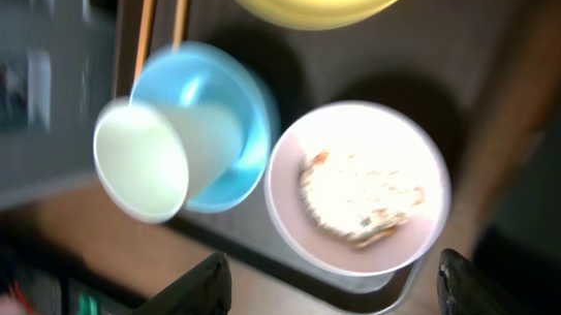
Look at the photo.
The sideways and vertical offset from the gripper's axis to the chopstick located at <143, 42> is 15.9 centimetres left and 4.1 centimetres up.
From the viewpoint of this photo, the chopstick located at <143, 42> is 28.5 centimetres away.
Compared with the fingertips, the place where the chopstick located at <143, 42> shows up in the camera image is higher.
